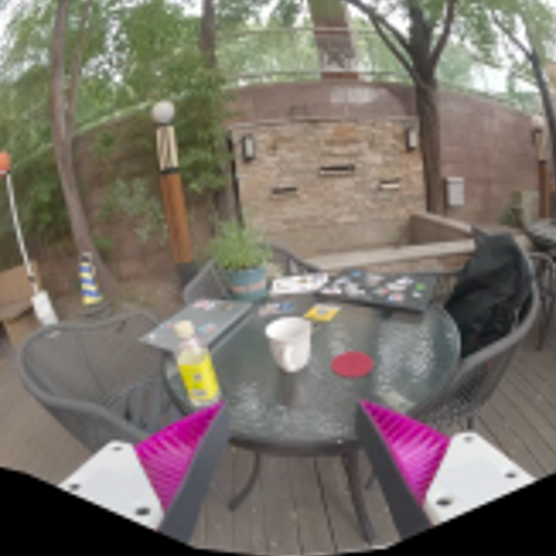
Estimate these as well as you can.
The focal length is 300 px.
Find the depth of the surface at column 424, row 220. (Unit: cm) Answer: About 351.0 cm from the camera.
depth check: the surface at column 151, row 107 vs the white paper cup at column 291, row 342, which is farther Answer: Looks like the surface at column 151, row 107.
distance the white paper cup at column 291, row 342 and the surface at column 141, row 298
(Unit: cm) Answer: Roughly 331.1 cm.
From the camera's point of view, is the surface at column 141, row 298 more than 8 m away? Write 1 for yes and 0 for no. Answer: 0
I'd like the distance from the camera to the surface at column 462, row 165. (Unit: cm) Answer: About 362.4 cm from the camera.
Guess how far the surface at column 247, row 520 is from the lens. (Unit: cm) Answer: Close to 85.6 cm.
